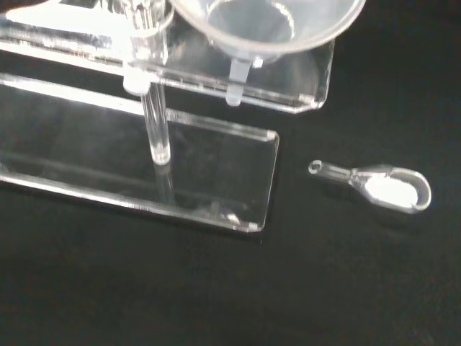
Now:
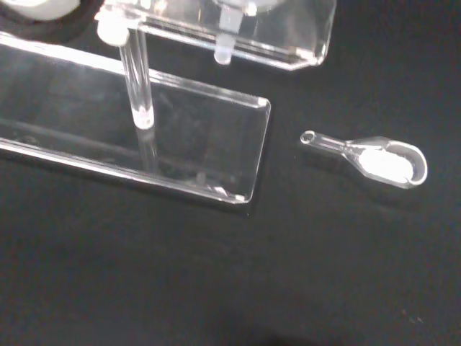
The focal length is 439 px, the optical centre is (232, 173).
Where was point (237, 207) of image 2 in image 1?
[250, 235]
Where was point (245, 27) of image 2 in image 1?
[253, 77]
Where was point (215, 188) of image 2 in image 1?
[228, 217]
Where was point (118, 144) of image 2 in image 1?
[137, 178]
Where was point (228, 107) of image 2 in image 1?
[239, 140]
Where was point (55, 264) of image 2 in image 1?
[80, 293]
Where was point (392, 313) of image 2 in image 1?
[404, 335]
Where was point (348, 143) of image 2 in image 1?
[354, 171]
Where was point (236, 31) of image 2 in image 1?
[244, 81]
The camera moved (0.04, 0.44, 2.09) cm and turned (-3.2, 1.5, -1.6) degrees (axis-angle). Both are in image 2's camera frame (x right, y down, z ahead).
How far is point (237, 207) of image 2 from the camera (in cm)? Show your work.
Match in image 1: (250, 235)
Lens distortion: small
With the camera's turn undone = (250, 235) rotated by (3.2, -1.5, 1.6) degrees = (237, 210)
Shift in y = 210 - 207 = 3 px, too small to triangulate
Depth ~ 34.6 cm
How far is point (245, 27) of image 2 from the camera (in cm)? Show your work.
Match in image 1: (253, 77)
Lens distortion: small
With the camera's turn undone = (253, 77) rotated by (3.2, -1.5, 1.6) degrees = (245, 52)
Shift in y = 52 - 27 = 25 px
Pixels from centre = 52 - 173 = -121 px
Depth = (focal length * move down - pixels from centre * move ahead) / shift = (439 * 0.44 - (-121) * 2.09) / 25 = (193.16 - (-252.89)) / 25 = 446.05 / 25 = 17.8 cm
